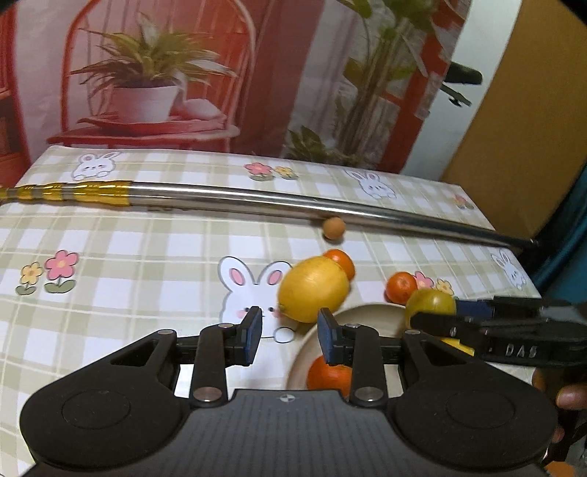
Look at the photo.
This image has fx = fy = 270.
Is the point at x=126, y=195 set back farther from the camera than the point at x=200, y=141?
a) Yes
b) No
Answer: b) No
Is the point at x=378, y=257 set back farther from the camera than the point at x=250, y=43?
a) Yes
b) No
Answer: b) No
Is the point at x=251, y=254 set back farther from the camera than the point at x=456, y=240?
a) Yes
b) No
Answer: b) No
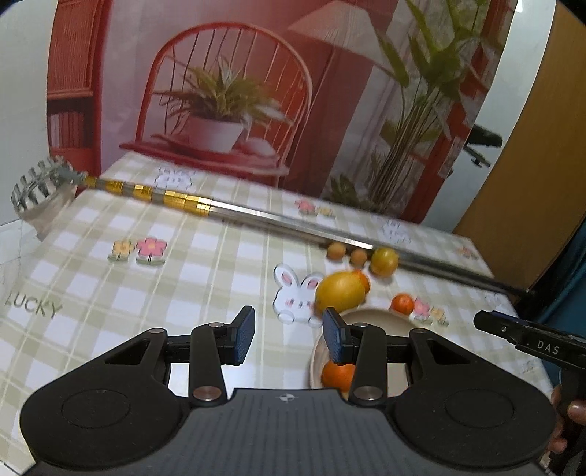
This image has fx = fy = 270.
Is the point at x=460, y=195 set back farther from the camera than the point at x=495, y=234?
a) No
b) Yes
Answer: b) Yes
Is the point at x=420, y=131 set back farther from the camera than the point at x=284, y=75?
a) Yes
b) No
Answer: a) Yes
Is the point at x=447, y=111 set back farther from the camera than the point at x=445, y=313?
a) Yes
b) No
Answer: a) Yes
